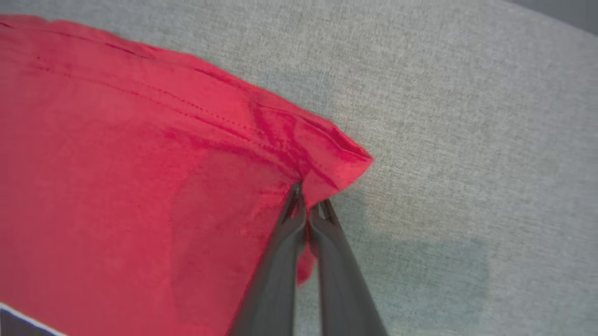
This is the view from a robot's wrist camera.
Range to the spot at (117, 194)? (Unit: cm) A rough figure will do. 10cm.
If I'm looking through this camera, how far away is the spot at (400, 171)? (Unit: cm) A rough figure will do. Approximately 10cm.
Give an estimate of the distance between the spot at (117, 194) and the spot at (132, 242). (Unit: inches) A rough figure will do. My estimate is 1in.
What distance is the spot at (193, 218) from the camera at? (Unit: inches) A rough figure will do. Estimated at 4in.
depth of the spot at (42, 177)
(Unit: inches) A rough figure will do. Around 4in.
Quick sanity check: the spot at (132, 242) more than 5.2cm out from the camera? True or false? True.
